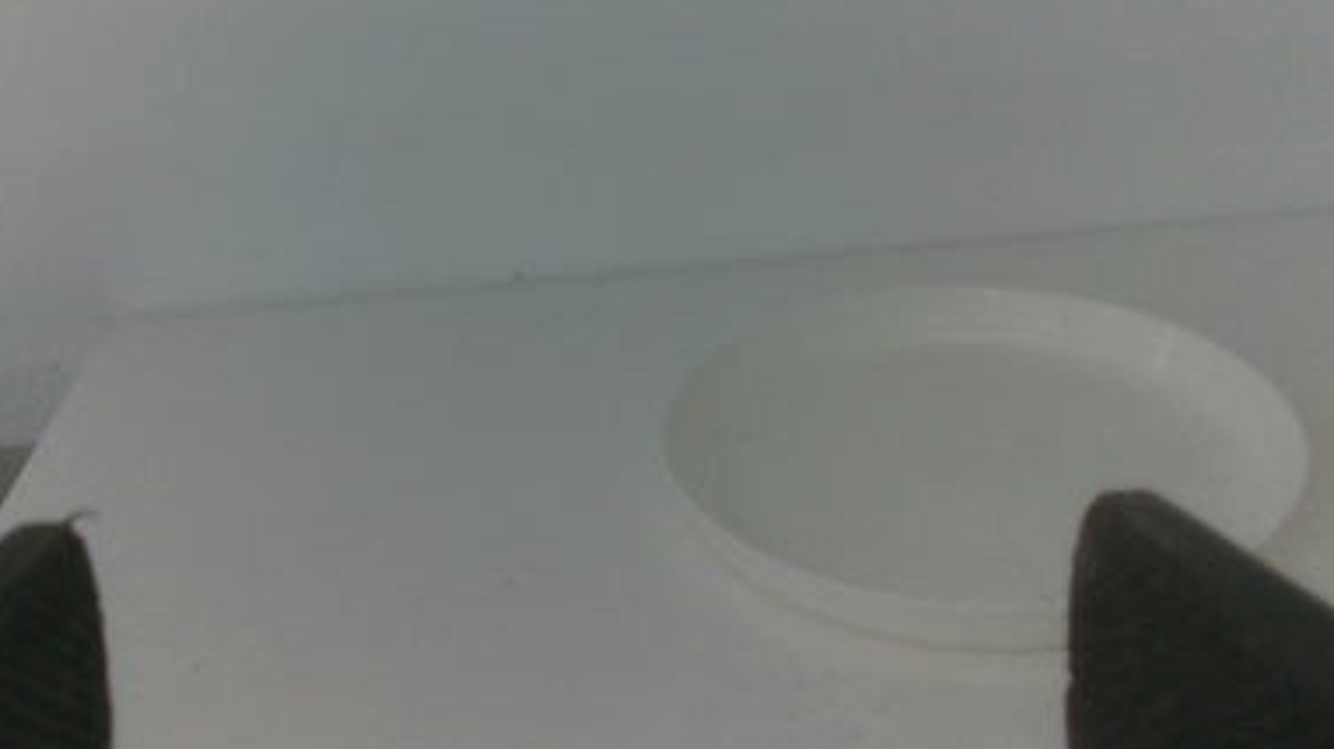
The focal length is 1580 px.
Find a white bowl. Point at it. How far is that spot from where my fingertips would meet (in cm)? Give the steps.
Where the fingertips would meet: at (602, 605), depth: about 11.9 cm
White bowl: at (905, 432), depth: about 51.0 cm
Forward = object depth - fingertip depth = 51.0 - 11.9 = 39.1 cm
Right of the fingertips: about 10.9 cm
Down from the fingertips: about 3.8 cm
Total distance = sqrt(forward^2 + right^2 + down^2) = sqrt(39.1^2 + 10.9^2 + 3.8^2) = 40.8 cm
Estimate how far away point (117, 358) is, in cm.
61.5
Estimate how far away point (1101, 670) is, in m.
0.112
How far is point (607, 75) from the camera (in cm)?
62.2
